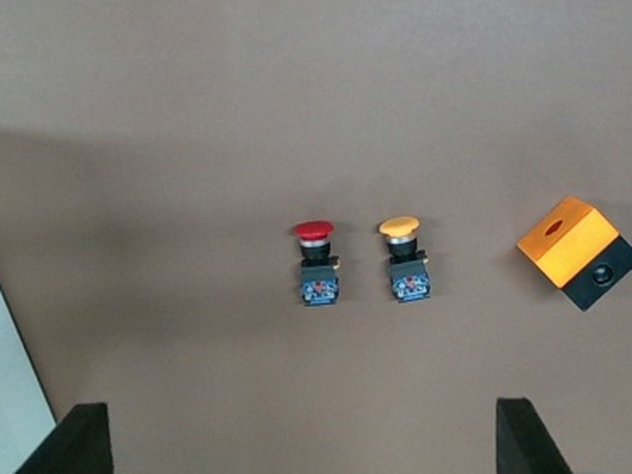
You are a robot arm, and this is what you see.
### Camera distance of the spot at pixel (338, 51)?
approx. 61.5 centimetres

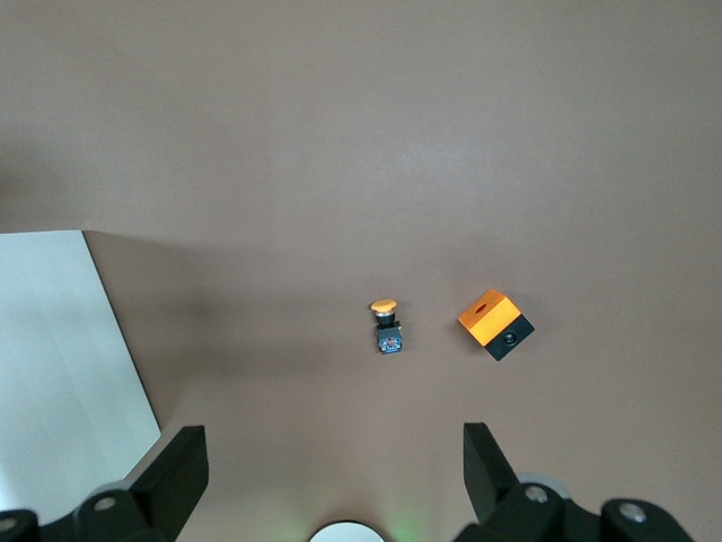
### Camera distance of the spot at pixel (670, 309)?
approx. 68.6 centimetres

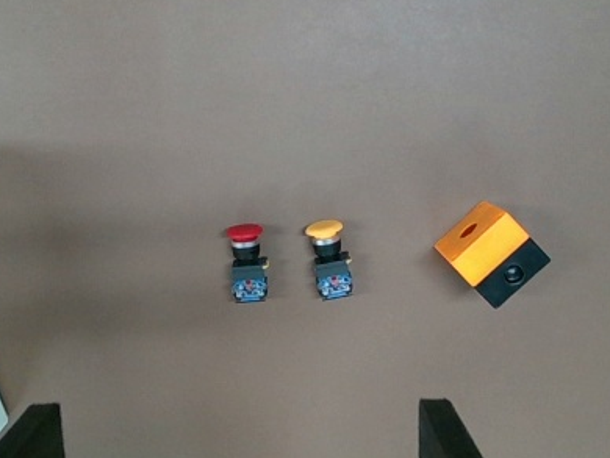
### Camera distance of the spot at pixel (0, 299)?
approx. 65.6 centimetres

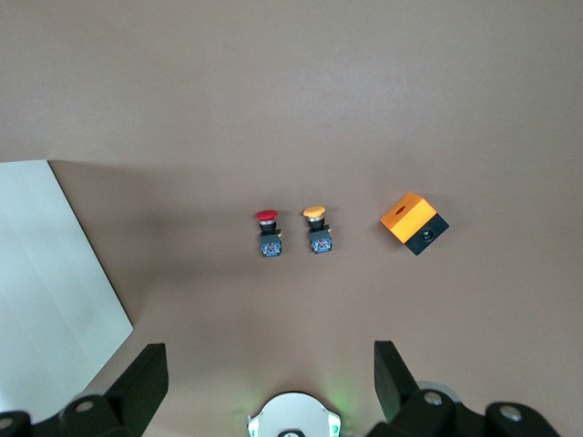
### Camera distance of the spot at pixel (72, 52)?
approx. 57.0 centimetres

